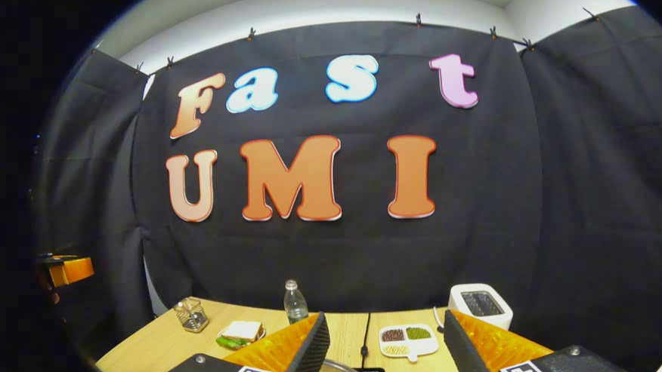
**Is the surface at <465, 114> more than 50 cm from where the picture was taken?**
Yep

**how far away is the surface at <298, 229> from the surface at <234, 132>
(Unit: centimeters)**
48.9

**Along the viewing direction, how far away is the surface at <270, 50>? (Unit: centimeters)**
88.8

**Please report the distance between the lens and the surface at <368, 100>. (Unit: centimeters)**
81.3

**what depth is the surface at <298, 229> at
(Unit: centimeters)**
82.7

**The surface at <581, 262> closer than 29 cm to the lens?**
Nope

